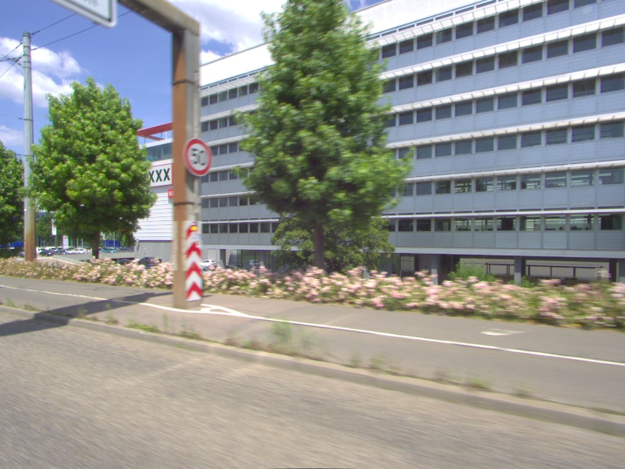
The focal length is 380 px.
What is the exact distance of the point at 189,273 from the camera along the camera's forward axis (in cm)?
790

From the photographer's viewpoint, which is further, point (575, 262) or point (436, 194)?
point (575, 262)

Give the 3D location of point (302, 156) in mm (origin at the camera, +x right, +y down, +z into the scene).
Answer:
(-234, -1716, 8761)

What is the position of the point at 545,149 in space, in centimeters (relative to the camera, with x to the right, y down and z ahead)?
(1929, -672, 3194)

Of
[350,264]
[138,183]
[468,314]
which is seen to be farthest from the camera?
[350,264]

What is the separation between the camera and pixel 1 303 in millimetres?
9297

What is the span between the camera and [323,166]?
27.8 feet

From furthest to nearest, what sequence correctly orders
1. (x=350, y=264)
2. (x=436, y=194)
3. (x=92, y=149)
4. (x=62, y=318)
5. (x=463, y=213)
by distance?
(x=436, y=194) > (x=463, y=213) > (x=350, y=264) > (x=92, y=149) > (x=62, y=318)

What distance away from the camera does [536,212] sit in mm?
31082

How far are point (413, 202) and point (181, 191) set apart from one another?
32568 mm

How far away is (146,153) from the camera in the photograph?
53.1 feet

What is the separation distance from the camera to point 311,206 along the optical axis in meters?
9.18

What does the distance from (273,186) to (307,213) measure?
70.1 inches

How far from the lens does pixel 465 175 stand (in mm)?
33980

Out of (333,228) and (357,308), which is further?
(333,228)

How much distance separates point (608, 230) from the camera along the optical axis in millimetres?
29654

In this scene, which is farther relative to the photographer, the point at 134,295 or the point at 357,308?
the point at 134,295

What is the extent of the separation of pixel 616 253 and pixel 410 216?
1593 cm

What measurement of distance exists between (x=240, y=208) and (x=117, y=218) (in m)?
34.9

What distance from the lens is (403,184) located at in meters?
9.26

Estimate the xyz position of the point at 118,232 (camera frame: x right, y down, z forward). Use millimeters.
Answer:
(-8689, -69, 17103)

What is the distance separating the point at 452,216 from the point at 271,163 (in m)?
29.9

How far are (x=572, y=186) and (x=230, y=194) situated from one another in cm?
3659
